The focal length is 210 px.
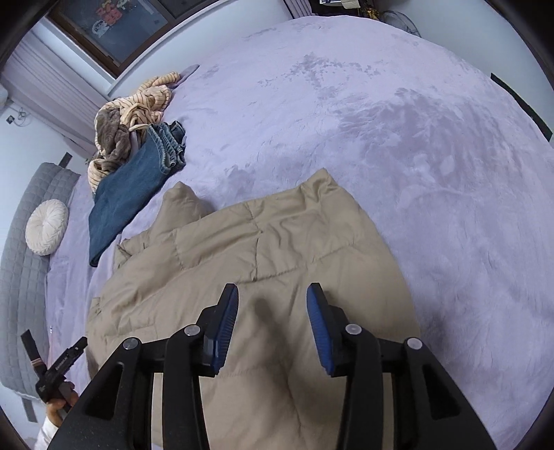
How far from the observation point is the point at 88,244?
53.9 centimetres

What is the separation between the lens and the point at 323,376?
5.04 inches

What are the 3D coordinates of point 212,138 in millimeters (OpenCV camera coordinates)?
(-124, -209, 411)

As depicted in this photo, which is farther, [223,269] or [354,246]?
[223,269]

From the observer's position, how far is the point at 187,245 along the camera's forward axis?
0.219 meters

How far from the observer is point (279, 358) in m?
0.145

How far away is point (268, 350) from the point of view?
0.149 m

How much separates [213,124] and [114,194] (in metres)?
0.360

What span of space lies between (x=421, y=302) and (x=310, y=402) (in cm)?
12.7

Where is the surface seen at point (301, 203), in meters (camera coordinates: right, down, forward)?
(0.031, -0.033, 0.211)

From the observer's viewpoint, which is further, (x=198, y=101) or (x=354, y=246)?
(x=198, y=101)

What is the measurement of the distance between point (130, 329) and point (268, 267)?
7.46 inches

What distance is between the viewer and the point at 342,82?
31.5cm

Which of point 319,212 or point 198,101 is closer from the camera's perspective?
point 319,212

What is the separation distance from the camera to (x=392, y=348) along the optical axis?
0.220 ft

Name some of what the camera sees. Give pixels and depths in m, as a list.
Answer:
- tan puffer jacket [263, 256]: 0.193 m

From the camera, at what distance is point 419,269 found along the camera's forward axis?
162 millimetres

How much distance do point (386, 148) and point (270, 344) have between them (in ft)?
0.815
